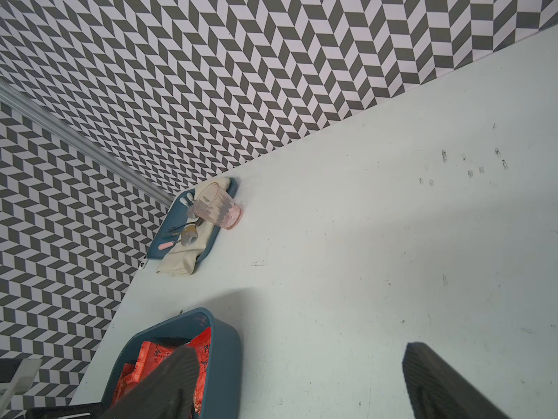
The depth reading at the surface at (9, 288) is 53.9 centimetres.
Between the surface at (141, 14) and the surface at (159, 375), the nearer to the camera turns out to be the surface at (159, 375).
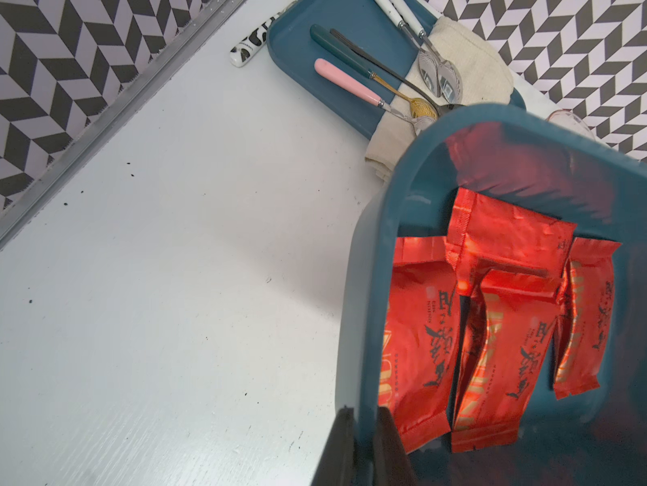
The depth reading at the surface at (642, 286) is 18.0 centimetres.
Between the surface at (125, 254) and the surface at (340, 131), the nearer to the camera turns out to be the surface at (125, 254).
